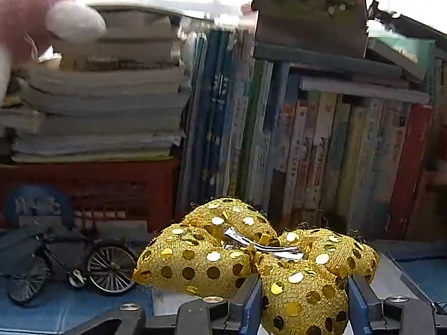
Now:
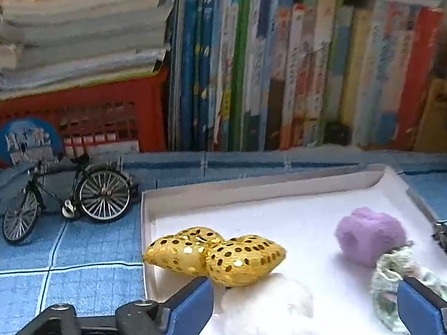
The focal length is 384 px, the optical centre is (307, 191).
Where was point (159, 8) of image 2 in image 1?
[178, 95]
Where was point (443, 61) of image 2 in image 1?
[433, 154]
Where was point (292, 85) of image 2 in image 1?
[293, 177]
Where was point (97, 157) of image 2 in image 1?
[105, 232]
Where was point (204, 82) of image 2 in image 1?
[213, 169]
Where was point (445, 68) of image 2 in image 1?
[434, 160]
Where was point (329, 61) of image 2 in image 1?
[327, 154]
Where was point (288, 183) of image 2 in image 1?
hidden
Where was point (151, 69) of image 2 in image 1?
[167, 153]
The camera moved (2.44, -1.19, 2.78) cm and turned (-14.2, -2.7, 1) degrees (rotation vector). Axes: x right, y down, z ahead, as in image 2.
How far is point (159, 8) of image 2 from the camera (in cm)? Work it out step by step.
In image 1: (178, 95)
Lens distortion: too large to triangulate
Depth ~ 34.1 cm
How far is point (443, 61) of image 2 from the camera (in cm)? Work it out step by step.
In image 1: (433, 154)
Lens distortion: too large to triangulate
Depth ~ 53.1 cm
